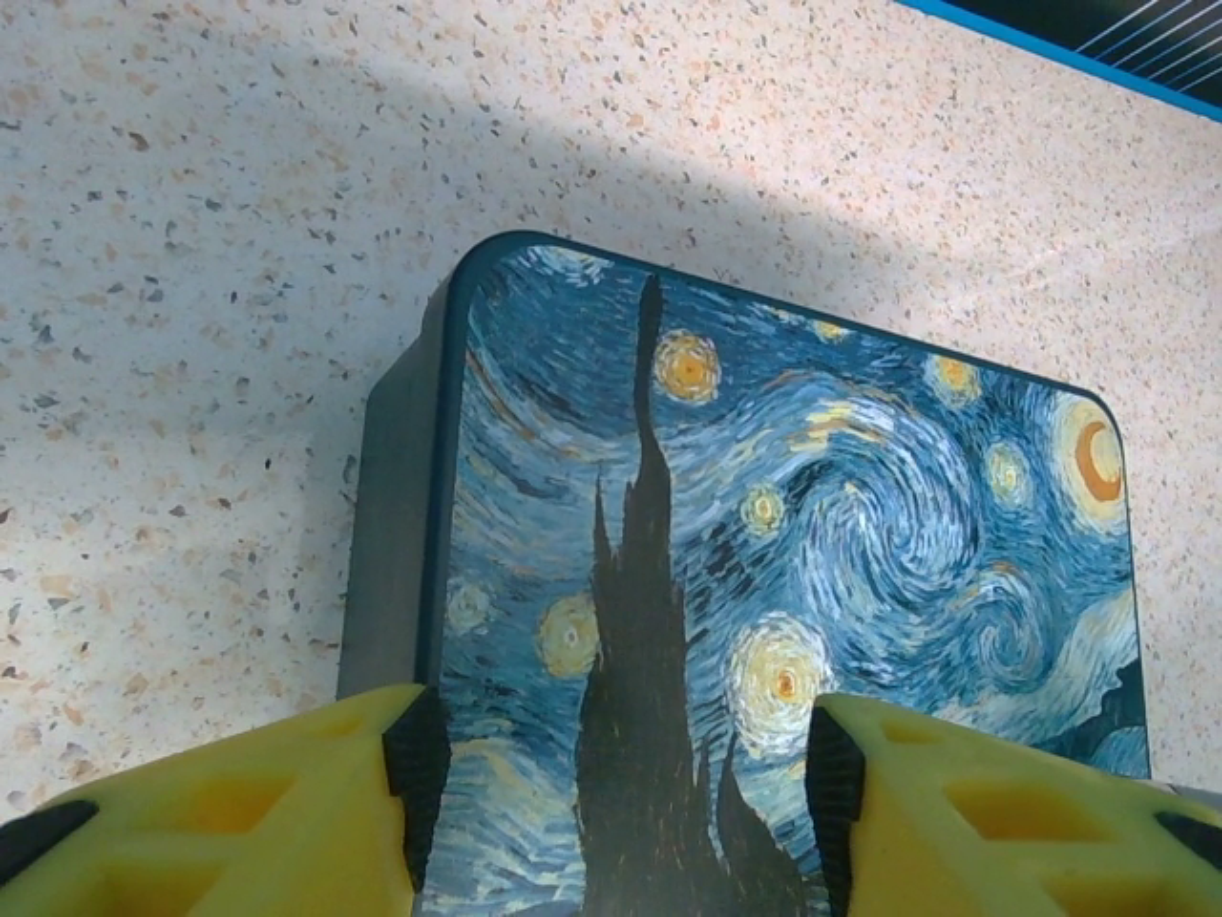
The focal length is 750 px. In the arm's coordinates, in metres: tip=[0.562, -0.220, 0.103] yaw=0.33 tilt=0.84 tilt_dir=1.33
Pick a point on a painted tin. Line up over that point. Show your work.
Painted tin: pixel (821, 516)
Spot straight below the gripper: (572, 717)
Gap right in the picture ≈ 0.048 m
Gap up in the picture ≈ 0.031 m
Picture right, in the arm's axes = (cos(yaw), sin(yaw)) = (cos(0.33), sin(0.33)) = (0.946, 0.324)
Picture up, in the arm's axes = (-sin(yaw), cos(yaw)) = (-0.324, 0.946)
Move = gap right · picture right + gap up · picture up = 0.048 · (0.946, 0.324) + 0.031 · (-0.324, 0.946) = (0.035, 0.045) m
Goal = tip + move = (0.562, -0.220) + (0.035, 0.045) = (0.597, -0.175) m
Distance to move = √(0.035² + 0.045²) = 0.057 m
Lined up already (within 0.02 m)? 0.057 ≥ 0.02, so no
